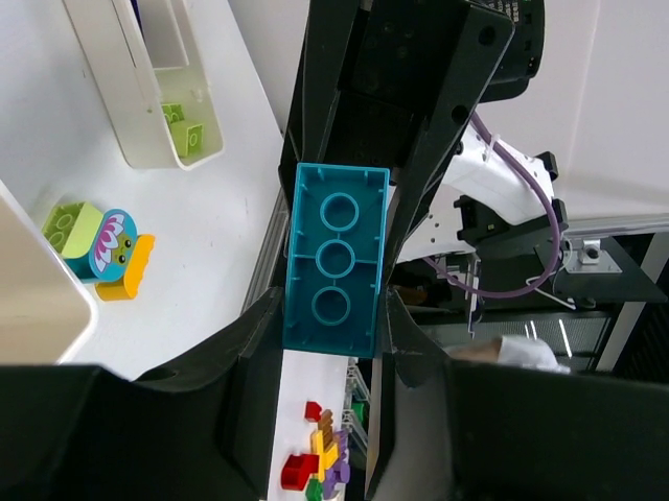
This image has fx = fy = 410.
the cyan brick seen at (x=338, y=261) width across	3 centimetres
the cyan brick seen at (x=338, y=261) camera range	14 centimetres
length estimate for the cyan brick seen at (x=338, y=261)	6 centimetres
